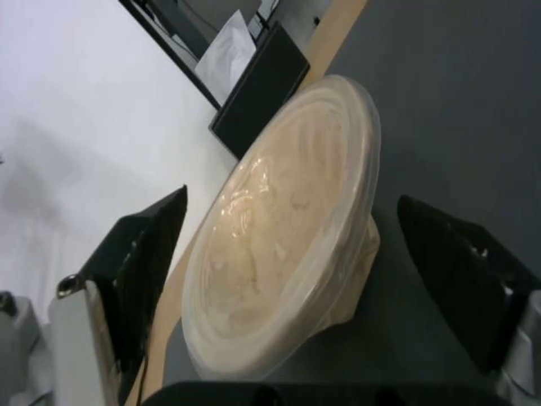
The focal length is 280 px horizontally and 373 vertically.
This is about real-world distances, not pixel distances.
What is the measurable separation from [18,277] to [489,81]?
80.7 cm

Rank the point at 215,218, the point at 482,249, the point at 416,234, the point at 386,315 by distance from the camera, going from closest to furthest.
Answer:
the point at 482,249
the point at 416,234
the point at 386,315
the point at 215,218

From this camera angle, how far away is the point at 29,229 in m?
0.574

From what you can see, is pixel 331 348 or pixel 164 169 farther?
pixel 164 169

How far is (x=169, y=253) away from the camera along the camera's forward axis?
0.362 ft

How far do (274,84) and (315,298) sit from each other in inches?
17.99

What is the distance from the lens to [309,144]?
211mm

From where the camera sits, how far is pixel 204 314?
168mm

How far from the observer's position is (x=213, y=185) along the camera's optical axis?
0.659 m

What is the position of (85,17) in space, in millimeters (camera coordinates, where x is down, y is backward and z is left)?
(-285, -551, 372)

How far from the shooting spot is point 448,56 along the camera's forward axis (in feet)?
0.684

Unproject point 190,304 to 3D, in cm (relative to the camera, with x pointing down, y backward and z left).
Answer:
(4.8, -17.8, 5.2)

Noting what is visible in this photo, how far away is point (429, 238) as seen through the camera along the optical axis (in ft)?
0.334

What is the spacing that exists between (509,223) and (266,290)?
136 millimetres

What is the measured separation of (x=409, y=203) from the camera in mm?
114

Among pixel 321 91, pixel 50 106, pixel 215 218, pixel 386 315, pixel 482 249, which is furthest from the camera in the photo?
pixel 50 106

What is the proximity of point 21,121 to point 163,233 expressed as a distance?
0.650 meters

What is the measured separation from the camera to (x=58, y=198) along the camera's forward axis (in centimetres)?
58.1

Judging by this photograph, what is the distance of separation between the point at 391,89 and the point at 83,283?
25.9 centimetres

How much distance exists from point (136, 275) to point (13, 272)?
709mm

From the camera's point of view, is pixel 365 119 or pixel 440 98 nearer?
pixel 365 119

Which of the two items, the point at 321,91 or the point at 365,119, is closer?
the point at 365,119

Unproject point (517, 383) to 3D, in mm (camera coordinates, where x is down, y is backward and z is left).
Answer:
(34, -68, -62)
